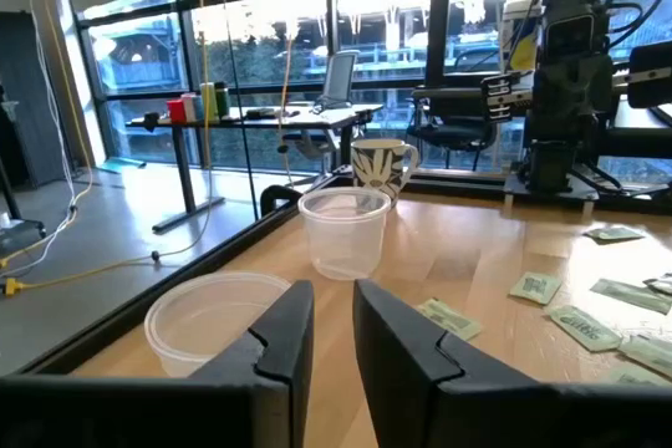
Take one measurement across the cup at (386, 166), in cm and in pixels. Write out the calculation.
True size ~ 10.5 cm
Edges: (352, 148), (408, 179)
Apparent size = sqrt((408 - 352)**2 + (179 - 148)**2) = 64 px
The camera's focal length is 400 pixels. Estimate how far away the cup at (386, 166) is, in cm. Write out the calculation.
Depth = focal length * true size / apparent size = 400 * 10.5 / 64 = 65.6 cm
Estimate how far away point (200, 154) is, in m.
3.832
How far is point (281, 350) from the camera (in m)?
0.067
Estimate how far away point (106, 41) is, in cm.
433.9
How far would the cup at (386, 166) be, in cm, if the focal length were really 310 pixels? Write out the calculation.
Depth = focal length * true size / apparent size = 310 * 10.5 / 64 = 50.9 cm
